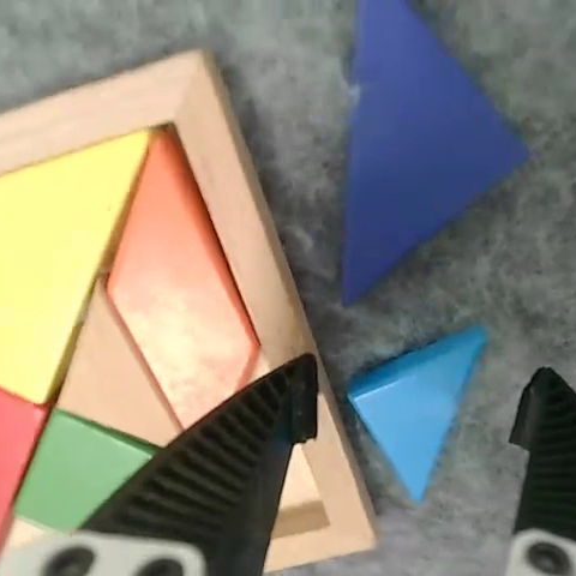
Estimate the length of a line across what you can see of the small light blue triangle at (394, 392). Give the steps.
True size ≈ 2.4 cm
Endpoints: (358, 377), (455, 417)
Size in the image = √((455 - 358)² + (417 - 377)²) = 105 px
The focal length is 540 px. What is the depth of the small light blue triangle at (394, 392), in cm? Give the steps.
Distance = focal length × true size / size in the image = 540 × 2.4 / 105 = 12.3 cm
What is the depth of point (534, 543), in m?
0.073
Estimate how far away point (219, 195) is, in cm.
11.0
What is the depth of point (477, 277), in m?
0.122
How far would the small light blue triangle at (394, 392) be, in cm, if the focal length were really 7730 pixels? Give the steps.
Distance = focal length × true size / size in the image = 7730 × 2.4 / 105 = 176.7 cm
